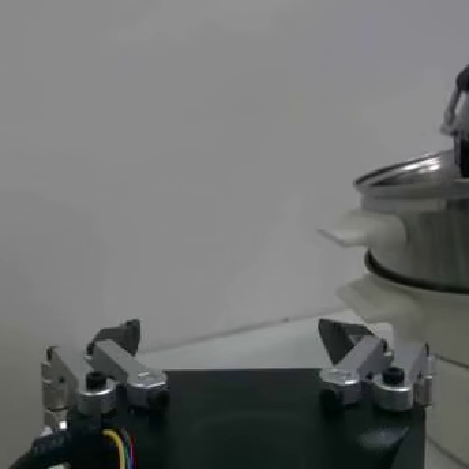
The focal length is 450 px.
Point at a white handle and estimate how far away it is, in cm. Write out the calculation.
Location: (364, 229)
Edges: (319, 229), (404, 229)
Apparent span = 404 - 319 = 85 px
Actual span: about 6.5 cm
Depth = focal length * actual span / apparent span = 450 * 6.5 / 85 = 34.4 cm
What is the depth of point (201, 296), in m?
0.706
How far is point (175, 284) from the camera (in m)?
0.702
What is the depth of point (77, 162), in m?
0.671
